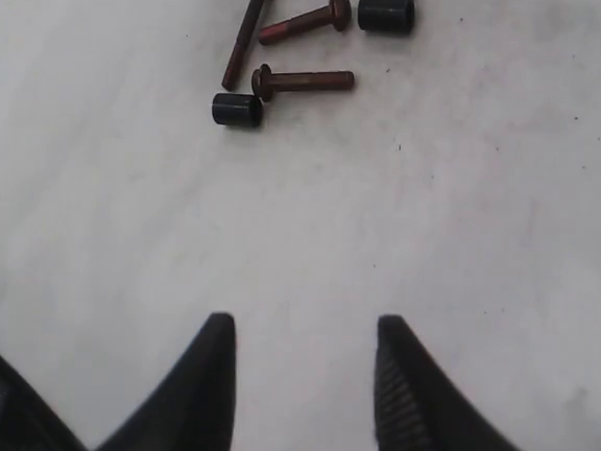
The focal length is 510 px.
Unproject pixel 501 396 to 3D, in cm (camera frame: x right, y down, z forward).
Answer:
(8.4, 7.1, 21.9)

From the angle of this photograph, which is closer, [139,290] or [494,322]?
[494,322]

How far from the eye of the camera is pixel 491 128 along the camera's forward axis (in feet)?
0.750

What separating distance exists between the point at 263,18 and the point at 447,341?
20.1 cm

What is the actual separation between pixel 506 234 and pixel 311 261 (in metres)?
0.095

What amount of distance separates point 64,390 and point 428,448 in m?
0.302

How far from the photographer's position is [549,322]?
0.212 metres

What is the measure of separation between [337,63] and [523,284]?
0.465ft

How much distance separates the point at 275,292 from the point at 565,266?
0.449ft

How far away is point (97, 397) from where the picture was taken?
31.7 centimetres

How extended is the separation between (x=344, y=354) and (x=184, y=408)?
6.86 inches

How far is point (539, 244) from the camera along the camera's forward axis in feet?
0.708

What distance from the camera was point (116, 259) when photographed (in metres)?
0.319

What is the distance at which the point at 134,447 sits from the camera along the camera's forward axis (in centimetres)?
7.8

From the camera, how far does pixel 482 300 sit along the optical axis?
0.224 m

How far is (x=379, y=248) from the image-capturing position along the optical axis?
0.248 metres

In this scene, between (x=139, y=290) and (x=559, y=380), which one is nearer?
(x=559, y=380)

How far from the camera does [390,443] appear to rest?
0.105m

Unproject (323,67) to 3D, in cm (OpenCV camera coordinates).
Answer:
(1.2, -8.4, 27.1)

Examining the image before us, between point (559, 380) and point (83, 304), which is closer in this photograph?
point (559, 380)

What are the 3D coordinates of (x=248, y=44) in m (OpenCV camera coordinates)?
(-0.030, -0.104, 0.292)
